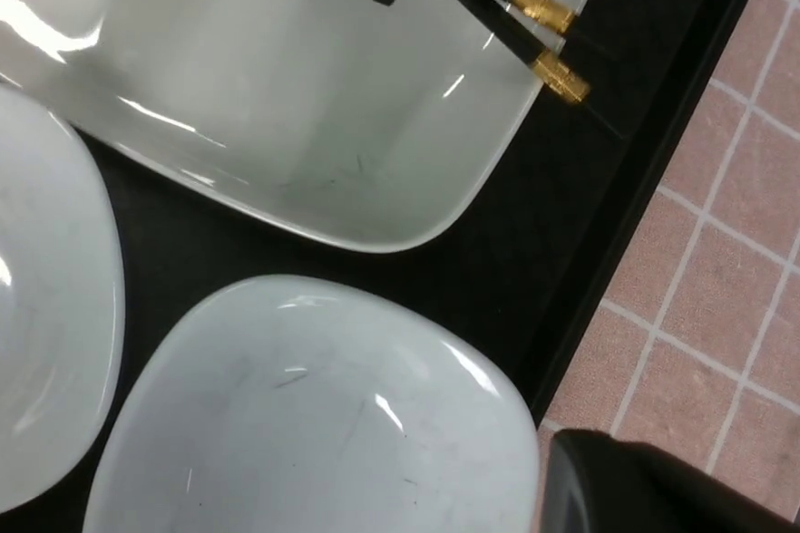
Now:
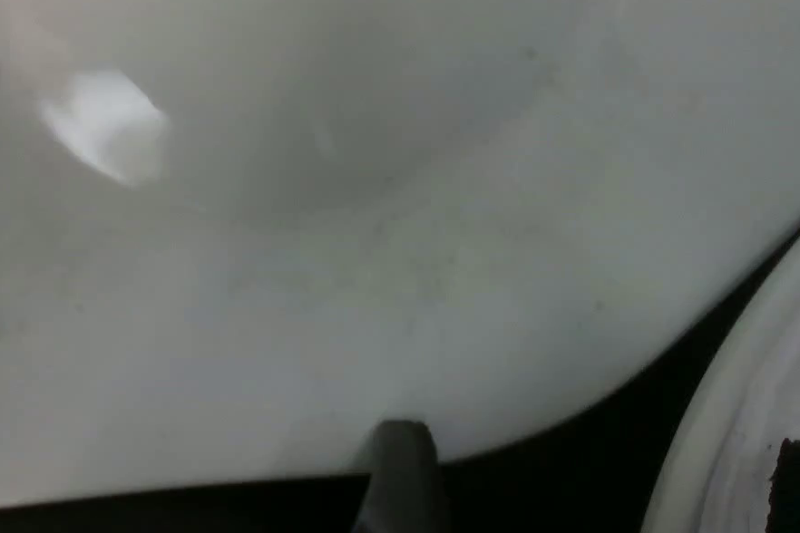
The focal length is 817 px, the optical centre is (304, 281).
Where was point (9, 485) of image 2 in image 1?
out of view
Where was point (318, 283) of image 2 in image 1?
out of view
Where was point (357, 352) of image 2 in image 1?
out of view
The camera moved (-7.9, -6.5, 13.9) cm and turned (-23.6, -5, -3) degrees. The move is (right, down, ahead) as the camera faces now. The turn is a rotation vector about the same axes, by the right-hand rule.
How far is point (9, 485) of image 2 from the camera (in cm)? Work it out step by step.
In image 1: out of view, so can't triangulate
Depth by eye ≈ 10.2 cm
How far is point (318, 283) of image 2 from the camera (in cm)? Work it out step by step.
In image 1: out of view, so can't triangulate
Depth by eye ≈ 11.6 cm
